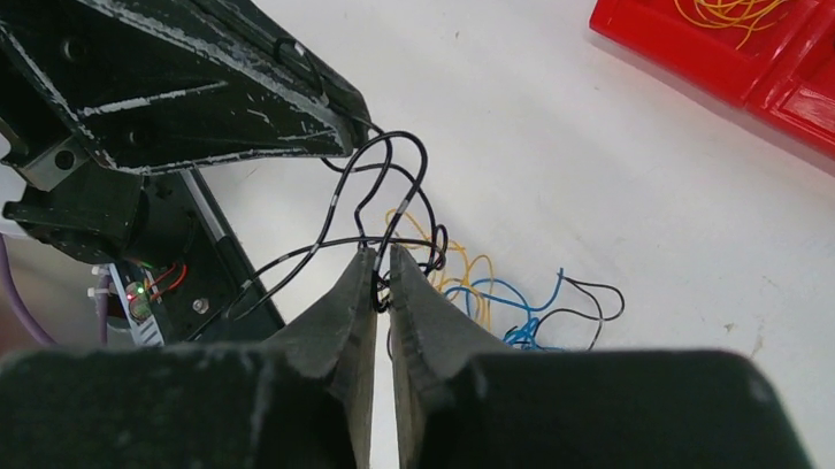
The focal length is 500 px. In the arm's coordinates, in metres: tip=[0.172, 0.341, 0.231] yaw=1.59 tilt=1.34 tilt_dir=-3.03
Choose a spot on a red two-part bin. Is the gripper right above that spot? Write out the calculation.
Red two-part bin: pixel (781, 77)
Spot straight below the gripper: (511, 352)
Gap right in the image ≈ 0.179 m
Gap up in the image ≈ 0.136 m
Image right, in the arm's axes = (cos(yaw), sin(yaw)) = (cos(1.59), sin(1.59)) = (-0.019, 1.000)
Image up, in the arm's axes = (-sin(yaw), cos(yaw)) = (-1.000, -0.019)
Move = gap right · image right + gap up · image up = 0.179 · (-0.019, 1.000) + 0.136 · (-1.000, -0.019) = (-0.139, 0.176) m
Target = tip + move = (0.172, 0.341) + (-0.139, 0.176) = (0.033, 0.517) m
Distance to move = √((-0.139)² + 0.176²) = 0.224 m
Lined up (within 0.02 m)? 0.224 ≥ 0.02, so no
